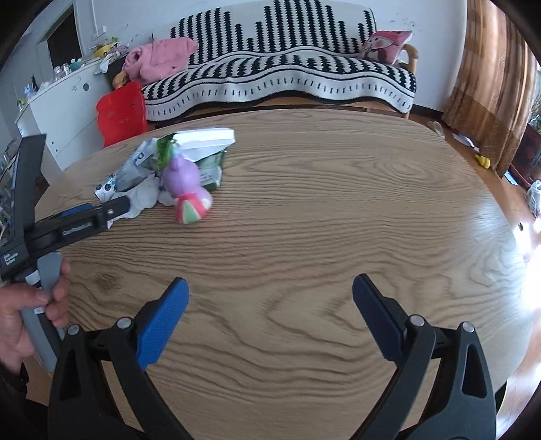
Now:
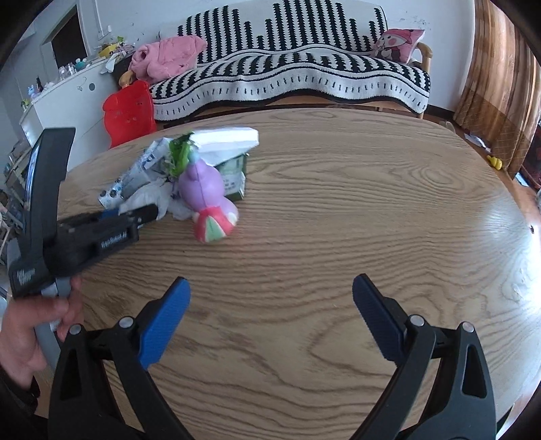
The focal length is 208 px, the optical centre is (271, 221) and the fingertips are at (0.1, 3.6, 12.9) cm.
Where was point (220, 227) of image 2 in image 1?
[195, 210]
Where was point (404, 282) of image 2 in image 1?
[357, 259]
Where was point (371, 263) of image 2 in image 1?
[326, 242]
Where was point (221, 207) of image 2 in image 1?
[197, 194]
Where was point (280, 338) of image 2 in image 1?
[242, 303]
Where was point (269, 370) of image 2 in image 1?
[232, 332]
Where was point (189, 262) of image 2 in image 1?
[171, 242]
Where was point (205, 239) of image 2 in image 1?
[183, 221]
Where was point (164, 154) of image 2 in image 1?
[153, 152]
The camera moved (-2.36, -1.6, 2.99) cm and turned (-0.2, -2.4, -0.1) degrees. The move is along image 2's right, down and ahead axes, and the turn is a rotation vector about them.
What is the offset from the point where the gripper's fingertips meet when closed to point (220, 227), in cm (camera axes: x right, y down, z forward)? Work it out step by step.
Match in image 1: (195, 210)
Lens distortion: small
Corrected for the turn = (195, 210) rotated by (0.2, 2.4, 0.1) degrees = (205, 209)
Parallax in y = 209 - 227 = -18 px
Pixels from centre = 209 - 221 = -12 px
Depth = (focal length * move down - pixels from centre * move ahead) / parallax = (208 * (-1.6) - (-12) * 2.99) / (-18) = (-332.8 - (-35.88)) / (-18) = -296.92 / (-18) = 16.5 cm
Right of the camera ≈ -4.2 cm
Down from the camera ≈ 0.5 cm
From the fingertips = (right, down, depth) - fingertips = (-4.2, 0.5, 16.5) - (0.1, 3.6, 12.9) = (-4.3, -3.1, 3.6) cm
Between the fingers? no
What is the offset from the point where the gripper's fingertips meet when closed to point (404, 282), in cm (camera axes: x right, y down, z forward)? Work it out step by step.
Match in image 1: (357, 259)
Lens distortion: too large to triangulate
Depth by eye ≈ 13.9 cm
Right of the camera ≈ 10.8 cm
Down from the camera ≈ 5.0 cm
From the fingertips = (right, down, depth) - fingertips = (10.8, 5.0, 13.9) - (0.1, 3.6, 12.9) = (10.7, 1.4, 1.0) cm
Between the fingers? no
